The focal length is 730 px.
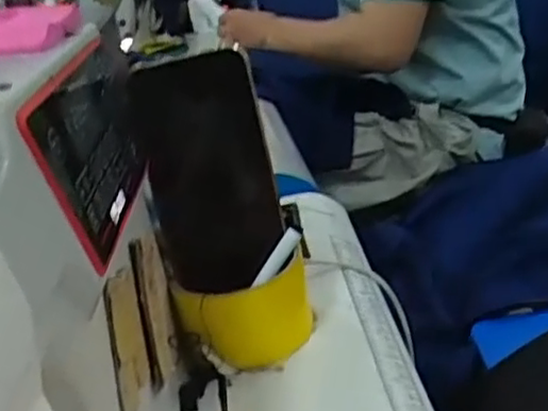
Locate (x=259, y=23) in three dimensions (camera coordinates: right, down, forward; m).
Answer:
(-0.024, -0.291, 1.173)

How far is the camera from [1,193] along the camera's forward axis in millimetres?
240

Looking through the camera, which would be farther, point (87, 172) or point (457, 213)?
point (457, 213)

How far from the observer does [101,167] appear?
1.082ft

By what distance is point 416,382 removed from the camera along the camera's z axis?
1.430ft

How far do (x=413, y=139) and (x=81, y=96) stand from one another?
0.881m

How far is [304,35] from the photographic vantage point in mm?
1123

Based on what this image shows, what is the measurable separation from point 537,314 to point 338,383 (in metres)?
0.581

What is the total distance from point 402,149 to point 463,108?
0.112 m

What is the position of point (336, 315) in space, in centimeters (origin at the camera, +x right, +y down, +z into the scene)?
(4.3, 7.5, 48.9)

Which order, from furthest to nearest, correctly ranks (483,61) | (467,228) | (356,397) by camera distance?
(483,61)
(467,228)
(356,397)

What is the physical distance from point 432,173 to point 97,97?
0.864 meters

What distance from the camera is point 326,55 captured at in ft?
3.730

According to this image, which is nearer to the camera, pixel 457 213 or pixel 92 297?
pixel 92 297

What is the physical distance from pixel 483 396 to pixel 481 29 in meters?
0.602

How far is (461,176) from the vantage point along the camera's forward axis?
1.128 metres

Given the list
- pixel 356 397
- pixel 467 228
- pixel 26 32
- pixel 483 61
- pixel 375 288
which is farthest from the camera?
pixel 483 61

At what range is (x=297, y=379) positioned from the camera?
0.429 metres

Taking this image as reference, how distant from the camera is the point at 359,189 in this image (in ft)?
3.747

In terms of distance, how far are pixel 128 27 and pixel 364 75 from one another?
411 millimetres

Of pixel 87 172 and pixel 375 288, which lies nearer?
pixel 87 172

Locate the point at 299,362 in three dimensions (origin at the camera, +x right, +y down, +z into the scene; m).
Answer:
(0.016, 0.098, 0.447)

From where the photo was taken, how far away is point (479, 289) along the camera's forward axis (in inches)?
36.69
